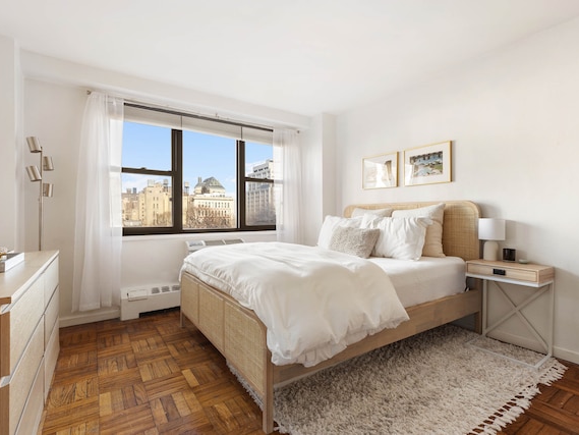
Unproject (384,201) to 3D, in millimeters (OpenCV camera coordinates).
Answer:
(1152, -198, 3639)

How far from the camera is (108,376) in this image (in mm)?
1974

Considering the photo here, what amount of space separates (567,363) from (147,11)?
3988mm

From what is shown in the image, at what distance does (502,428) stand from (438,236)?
5.29 ft

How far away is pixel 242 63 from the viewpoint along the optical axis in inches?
110

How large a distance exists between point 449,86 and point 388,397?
288 cm

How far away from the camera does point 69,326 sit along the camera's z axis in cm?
285

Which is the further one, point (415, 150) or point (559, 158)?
point (415, 150)

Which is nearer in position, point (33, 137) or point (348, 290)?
point (348, 290)

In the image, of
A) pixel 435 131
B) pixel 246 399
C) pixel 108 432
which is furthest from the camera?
pixel 435 131

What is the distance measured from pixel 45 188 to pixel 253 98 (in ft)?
7.76

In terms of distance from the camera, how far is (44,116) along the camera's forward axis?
2841 mm

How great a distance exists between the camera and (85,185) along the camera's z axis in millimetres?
2922

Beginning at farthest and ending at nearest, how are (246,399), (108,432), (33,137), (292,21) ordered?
(33,137)
(292,21)
(246,399)
(108,432)

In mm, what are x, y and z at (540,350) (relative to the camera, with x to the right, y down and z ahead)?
(1993, 1059, 2395)

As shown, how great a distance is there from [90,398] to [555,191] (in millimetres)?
3536

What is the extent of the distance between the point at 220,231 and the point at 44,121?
85.4 inches

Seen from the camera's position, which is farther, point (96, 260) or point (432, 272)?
point (96, 260)

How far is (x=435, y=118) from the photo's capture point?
313 centimetres

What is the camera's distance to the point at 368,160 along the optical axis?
12.5ft

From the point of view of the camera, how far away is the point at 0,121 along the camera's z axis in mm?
2312

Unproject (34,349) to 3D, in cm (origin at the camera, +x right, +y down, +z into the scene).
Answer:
(-123, 64, 139)

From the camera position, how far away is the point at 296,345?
4.56 feet
